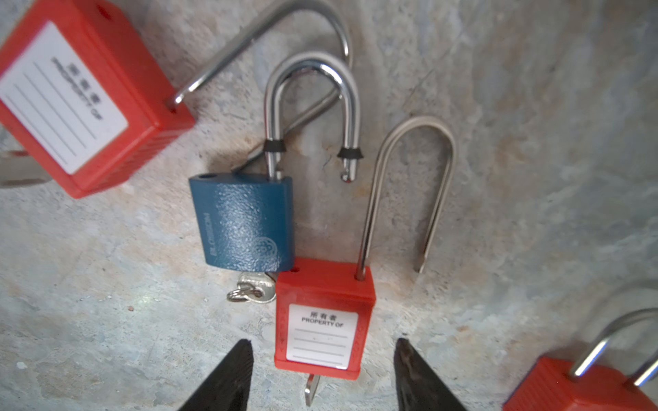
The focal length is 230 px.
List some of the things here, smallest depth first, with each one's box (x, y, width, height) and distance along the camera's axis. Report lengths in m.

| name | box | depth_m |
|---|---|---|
| red padlock | [0, 0, 352, 198] | 0.066 |
| blue padlock | [190, 51, 173, 221] | 0.085 |
| red padlock | [275, 116, 182, 289] | 0.092 |
| silver key | [227, 272, 51, 32] | 0.110 |

